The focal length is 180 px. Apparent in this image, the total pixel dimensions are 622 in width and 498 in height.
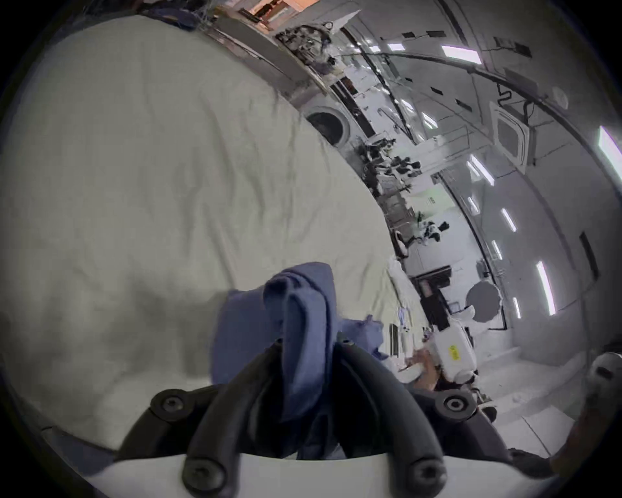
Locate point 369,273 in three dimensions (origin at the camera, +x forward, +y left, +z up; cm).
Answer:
(67.5, -22.2, -9.2)

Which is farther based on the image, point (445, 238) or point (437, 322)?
point (445, 238)

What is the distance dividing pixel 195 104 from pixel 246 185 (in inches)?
8.52

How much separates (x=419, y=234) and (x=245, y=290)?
4.551m

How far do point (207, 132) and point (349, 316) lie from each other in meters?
0.531

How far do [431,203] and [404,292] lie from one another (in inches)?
197.51

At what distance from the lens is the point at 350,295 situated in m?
0.506

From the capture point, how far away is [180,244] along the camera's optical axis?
191 millimetres

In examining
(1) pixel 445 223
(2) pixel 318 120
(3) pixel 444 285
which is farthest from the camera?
(3) pixel 444 285

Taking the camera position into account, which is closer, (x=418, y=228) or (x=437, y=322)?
(x=437, y=322)

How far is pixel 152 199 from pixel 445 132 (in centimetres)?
839.9

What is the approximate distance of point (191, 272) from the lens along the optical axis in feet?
0.636

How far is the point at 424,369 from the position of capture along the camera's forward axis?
0.276m

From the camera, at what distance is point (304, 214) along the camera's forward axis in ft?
1.467

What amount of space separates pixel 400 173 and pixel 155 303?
16.260ft

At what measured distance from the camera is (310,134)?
72.0 cm

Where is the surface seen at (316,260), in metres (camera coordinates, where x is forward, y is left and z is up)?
(0.424, -0.012, -0.026)

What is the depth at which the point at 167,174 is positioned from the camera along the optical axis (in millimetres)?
189

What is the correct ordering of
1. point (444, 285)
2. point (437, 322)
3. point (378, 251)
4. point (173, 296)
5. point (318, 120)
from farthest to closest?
point (444, 285) → point (318, 120) → point (378, 251) → point (437, 322) → point (173, 296)

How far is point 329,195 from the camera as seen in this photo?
616 mm

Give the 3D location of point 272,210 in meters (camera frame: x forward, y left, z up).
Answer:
(0.357, 0.076, 0.078)

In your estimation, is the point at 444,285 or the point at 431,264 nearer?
the point at 431,264

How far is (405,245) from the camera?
166.61 inches
